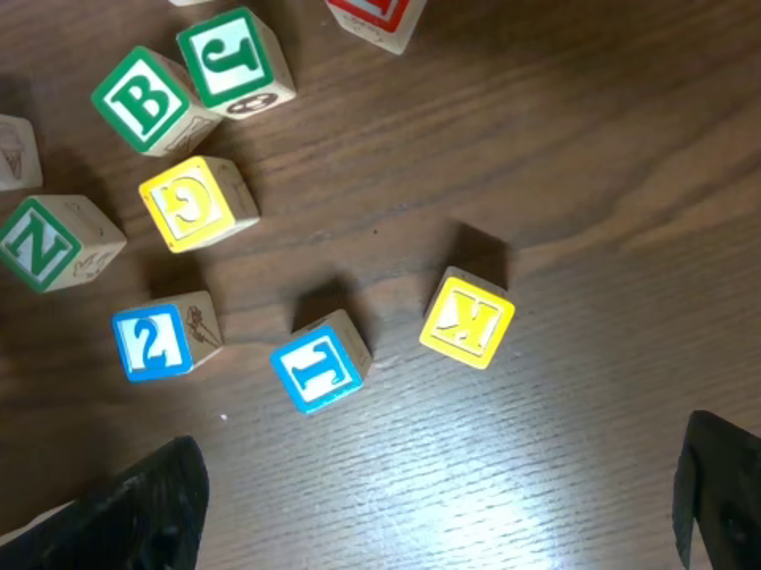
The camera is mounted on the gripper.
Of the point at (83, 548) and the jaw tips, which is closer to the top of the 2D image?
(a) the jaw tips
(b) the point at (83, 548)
a

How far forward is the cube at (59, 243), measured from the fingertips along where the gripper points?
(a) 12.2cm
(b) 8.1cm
a

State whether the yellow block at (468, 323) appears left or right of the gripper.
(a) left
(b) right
b

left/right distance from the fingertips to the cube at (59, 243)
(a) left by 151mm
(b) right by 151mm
a

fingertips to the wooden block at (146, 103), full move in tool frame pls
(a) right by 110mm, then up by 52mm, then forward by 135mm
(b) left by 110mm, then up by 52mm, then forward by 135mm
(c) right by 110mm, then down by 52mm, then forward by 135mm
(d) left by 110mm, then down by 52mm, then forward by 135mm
b

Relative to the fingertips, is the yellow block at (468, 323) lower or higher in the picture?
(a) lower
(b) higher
b

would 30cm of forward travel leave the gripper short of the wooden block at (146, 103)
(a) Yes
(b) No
b

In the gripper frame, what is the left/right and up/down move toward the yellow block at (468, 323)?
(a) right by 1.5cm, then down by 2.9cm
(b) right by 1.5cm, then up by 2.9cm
a

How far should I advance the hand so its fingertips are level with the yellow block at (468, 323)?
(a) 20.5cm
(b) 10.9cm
b

